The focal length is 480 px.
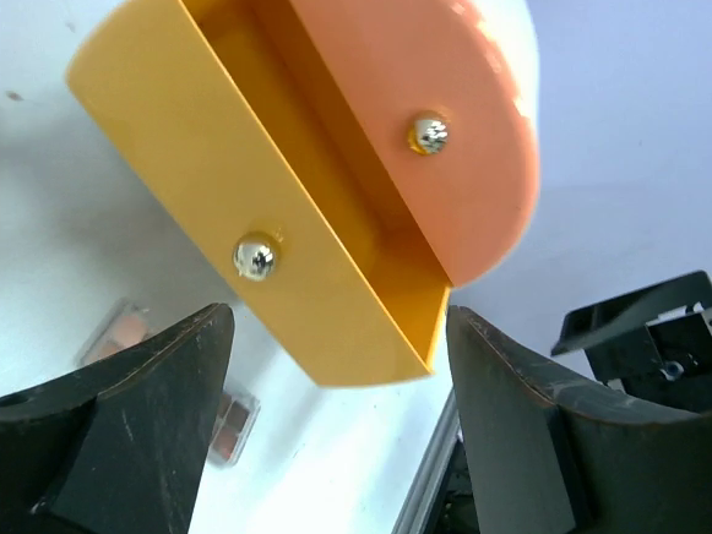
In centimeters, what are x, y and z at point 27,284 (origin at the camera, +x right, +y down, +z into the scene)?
(-18.7, 1.0, 27.1)

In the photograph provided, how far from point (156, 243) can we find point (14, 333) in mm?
109

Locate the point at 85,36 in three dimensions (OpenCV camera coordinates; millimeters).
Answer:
(-191, -163, 333)

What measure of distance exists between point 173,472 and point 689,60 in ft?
2.090

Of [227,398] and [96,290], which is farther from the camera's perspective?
[227,398]

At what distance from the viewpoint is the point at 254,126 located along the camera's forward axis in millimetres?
199

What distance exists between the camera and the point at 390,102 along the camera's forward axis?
0.247m

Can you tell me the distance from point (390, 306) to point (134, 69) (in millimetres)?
204

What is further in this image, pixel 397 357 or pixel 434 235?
pixel 434 235

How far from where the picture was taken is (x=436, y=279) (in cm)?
32.3

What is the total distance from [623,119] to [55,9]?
0.578m

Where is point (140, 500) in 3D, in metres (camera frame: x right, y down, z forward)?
(-0.041, 0.044, 0.090)

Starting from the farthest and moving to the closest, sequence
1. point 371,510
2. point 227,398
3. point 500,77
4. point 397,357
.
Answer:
point 371,510, point 227,398, point 397,357, point 500,77

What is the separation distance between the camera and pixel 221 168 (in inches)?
8.53

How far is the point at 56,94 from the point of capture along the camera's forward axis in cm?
30.9

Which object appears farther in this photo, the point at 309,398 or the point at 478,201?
the point at 309,398

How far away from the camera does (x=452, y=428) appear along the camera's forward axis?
0.625 meters

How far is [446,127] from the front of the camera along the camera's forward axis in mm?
248

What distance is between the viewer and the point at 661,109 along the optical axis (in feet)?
1.797

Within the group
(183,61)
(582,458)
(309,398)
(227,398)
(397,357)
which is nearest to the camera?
(582,458)

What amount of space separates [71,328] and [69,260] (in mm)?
42

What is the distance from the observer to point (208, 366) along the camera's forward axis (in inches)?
5.12

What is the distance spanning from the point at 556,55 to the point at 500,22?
37.4 centimetres
